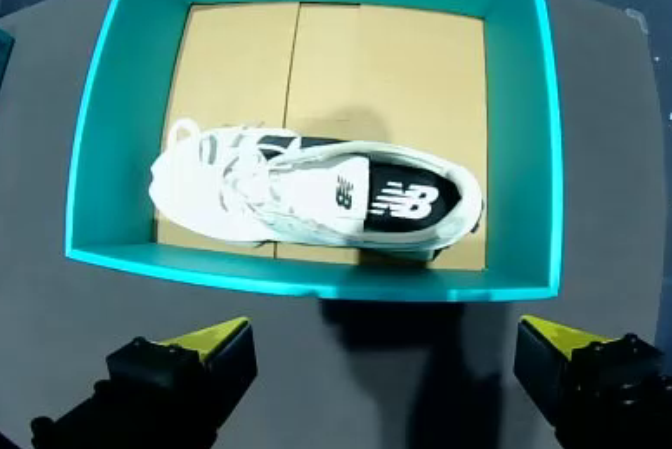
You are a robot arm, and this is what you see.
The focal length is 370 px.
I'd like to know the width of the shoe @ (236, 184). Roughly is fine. 3 in.
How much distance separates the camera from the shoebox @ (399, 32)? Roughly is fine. 15 in.
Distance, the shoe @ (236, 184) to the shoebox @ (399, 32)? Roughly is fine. 9 in.
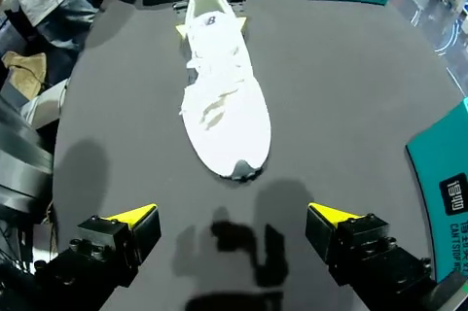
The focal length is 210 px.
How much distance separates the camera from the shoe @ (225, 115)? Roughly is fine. 9 in.
